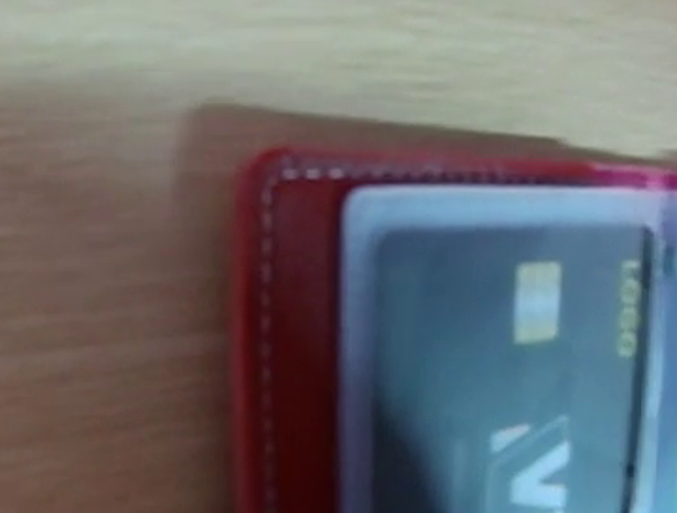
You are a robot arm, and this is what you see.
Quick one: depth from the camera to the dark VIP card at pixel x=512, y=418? 10 centimeters from the camera.
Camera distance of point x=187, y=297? Somewhere near 9 centimeters.
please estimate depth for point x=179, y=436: Its depth is about 9 centimeters.
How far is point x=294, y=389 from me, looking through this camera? Around 9 centimeters.
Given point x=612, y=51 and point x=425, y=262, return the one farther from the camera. Point x=612, y=51 is the farther one.
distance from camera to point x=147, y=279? Roughly 9 centimeters from the viewpoint.
